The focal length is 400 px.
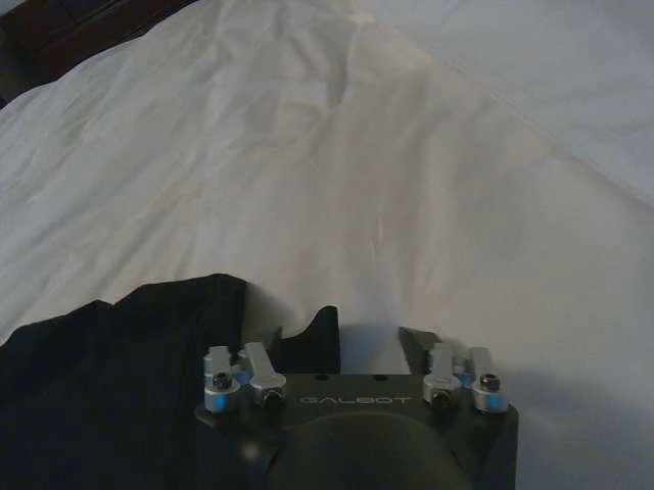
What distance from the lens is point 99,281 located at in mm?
370

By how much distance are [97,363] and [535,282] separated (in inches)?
11.04

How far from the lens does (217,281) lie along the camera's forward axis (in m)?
0.29

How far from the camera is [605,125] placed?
0.20 metres

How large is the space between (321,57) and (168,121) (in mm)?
233

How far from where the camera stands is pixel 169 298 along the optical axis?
0.955ft

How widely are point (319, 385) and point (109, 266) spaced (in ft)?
1.03

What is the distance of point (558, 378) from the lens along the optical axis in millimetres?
166

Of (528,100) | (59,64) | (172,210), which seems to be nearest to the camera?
(528,100)

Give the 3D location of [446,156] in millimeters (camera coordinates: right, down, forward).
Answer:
(86, -63, 279)

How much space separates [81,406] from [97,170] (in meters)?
0.38

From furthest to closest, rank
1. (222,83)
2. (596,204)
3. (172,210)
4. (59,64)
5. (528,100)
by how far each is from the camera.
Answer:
(59,64), (222,83), (172,210), (528,100), (596,204)

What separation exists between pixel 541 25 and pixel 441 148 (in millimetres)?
94

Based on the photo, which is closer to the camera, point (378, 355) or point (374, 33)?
point (378, 355)

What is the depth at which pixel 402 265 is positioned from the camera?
0.24 metres

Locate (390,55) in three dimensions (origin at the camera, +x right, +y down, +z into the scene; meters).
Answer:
(0.073, -0.206, 0.427)

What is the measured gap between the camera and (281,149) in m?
0.36

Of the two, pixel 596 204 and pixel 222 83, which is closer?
pixel 596 204

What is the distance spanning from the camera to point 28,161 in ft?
2.36

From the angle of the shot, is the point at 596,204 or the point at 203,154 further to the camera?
the point at 203,154

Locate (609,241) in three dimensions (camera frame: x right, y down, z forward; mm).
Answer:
(136, -3, 189)

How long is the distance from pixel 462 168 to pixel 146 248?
11.29 inches

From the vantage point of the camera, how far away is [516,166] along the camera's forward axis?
248 mm
